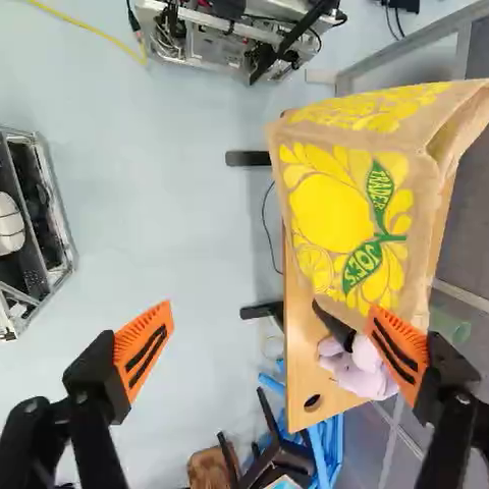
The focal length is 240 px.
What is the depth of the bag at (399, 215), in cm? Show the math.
Physical span ≈ 37.4 cm
Edge pixels: (386, 90), (411, 320)
Apparent span = sqrt((411 - 386)^2 + (320 - 90)^2) = 231 px
Depth = focal length * physical span / apparent span = 240 * 37.4 / 231 = 38.9 cm
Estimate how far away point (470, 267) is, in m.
0.805
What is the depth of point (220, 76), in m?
1.039
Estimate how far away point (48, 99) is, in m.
0.866
